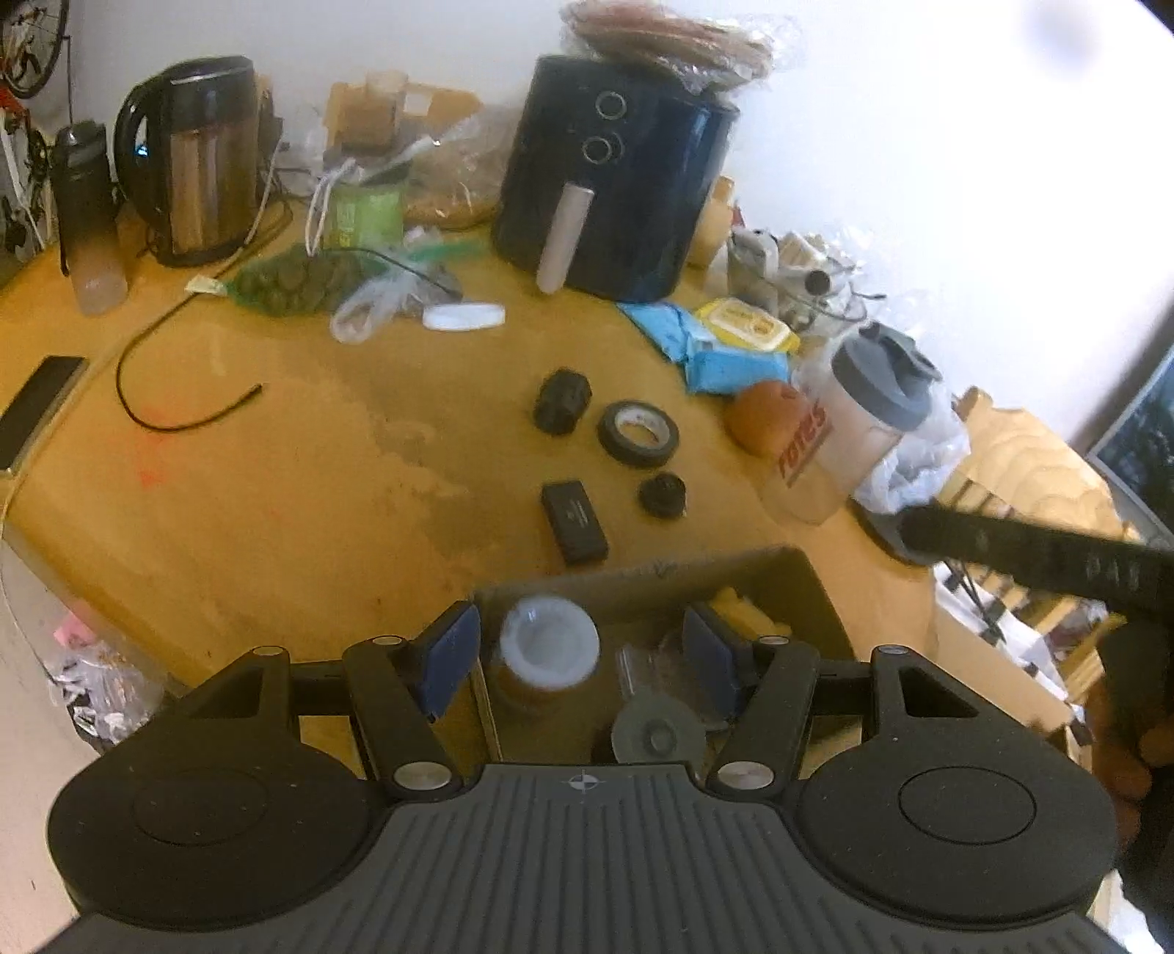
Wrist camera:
Input: Is the black tape roll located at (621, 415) slimmer than 7 in? Yes or no?
Output: Yes.
Input: Vertically in the image, from the black tape roll to the black air fryer: up or down?
Output: Up.
